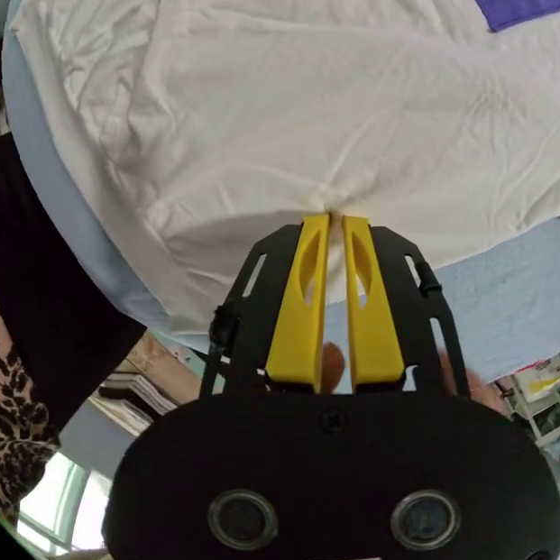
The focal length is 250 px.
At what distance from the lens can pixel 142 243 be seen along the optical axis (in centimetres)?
24.2

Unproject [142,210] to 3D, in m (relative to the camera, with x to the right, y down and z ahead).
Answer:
(-0.133, -0.058, 0.216)

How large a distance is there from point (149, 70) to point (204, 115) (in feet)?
0.204

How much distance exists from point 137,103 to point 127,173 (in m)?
0.062

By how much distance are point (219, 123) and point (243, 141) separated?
2.2 centimetres

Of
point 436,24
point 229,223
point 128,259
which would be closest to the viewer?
point 436,24

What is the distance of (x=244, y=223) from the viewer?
208 millimetres

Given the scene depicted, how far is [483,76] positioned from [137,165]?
0.285 m

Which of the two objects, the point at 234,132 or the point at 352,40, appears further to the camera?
the point at 234,132

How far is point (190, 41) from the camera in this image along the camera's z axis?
0.122m

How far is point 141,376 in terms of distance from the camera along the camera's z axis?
1511 mm

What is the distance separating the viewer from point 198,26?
0.114 metres

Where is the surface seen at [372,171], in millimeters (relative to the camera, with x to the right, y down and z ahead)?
(67, -78, 163)

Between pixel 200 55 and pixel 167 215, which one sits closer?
pixel 200 55

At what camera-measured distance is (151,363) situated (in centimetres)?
150.0

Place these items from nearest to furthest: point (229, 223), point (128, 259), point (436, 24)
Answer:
point (436, 24) → point (229, 223) → point (128, 259)

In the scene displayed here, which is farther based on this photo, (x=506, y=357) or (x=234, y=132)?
(x=506, y=357)

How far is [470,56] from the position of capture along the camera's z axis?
9.1 centimetres

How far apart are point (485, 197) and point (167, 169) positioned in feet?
0.875

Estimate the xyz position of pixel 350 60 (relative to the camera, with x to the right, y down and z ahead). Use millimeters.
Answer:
(39, -139, 116)

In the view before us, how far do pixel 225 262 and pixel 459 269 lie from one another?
222 mm

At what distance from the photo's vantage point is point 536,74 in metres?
0.077

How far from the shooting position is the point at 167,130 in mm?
166
